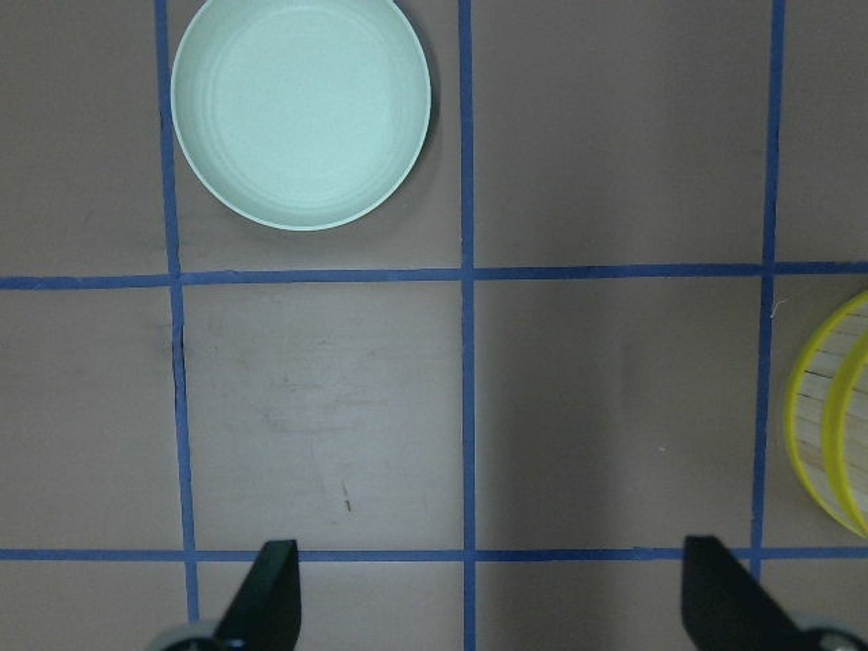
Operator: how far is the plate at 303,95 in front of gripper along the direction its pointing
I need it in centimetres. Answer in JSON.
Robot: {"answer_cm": 36.0}
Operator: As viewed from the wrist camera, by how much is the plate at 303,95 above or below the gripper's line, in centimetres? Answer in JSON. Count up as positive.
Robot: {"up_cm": 20.5}
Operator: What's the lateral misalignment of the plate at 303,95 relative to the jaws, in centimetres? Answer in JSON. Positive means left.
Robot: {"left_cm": 11.9}
